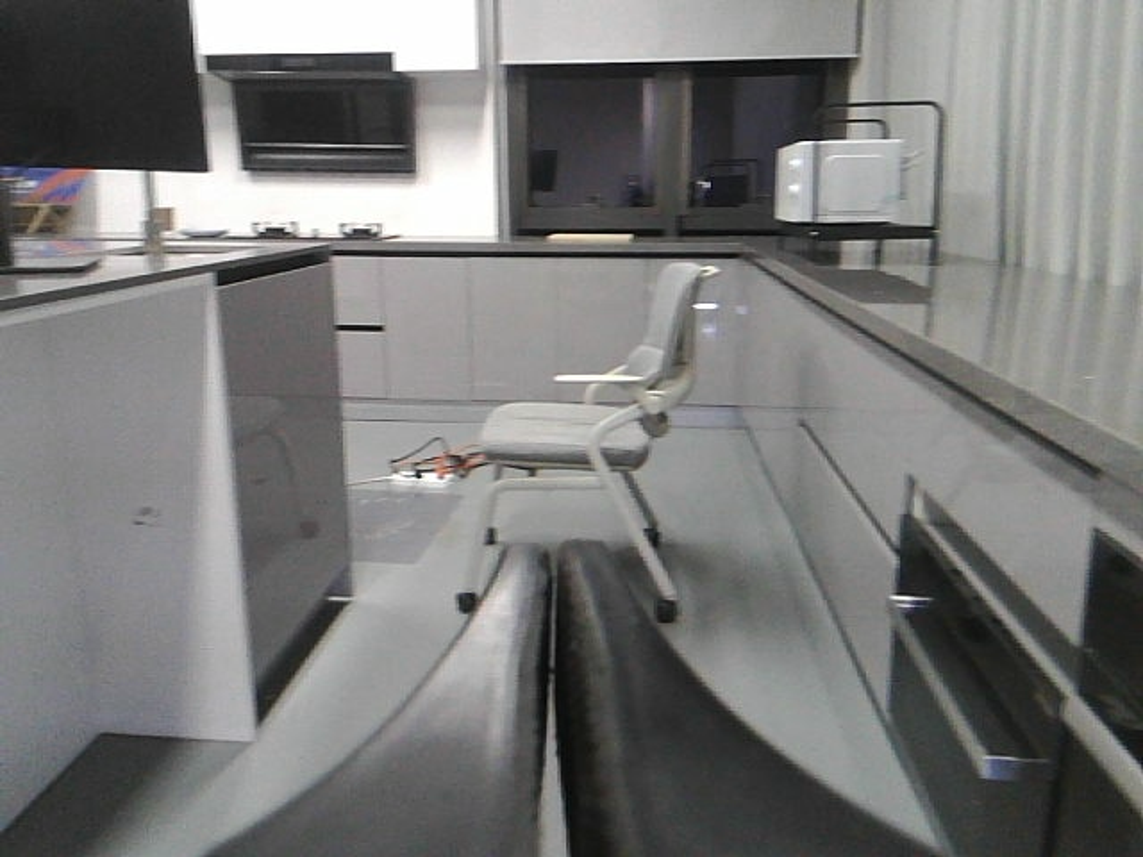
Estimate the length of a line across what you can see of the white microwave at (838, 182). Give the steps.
Real size ≈ 24.0 cm
Edge pixels: (838, 140), (838, 222)
Size in pixels = 222 − 140 = 82 px
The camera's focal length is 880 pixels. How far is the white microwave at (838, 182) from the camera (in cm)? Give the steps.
Distance from the camera = focal length × real size / size in pixels = 880 × 24.0 / 82 = 257.6 cm
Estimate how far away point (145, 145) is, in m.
1.494
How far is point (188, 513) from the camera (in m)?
1.610
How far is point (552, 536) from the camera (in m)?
2.761
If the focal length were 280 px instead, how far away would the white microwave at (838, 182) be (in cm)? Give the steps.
Distance from the camera = focal length × real size / size in pixels = 280 × 24.0 / 82 = 82.0 cm
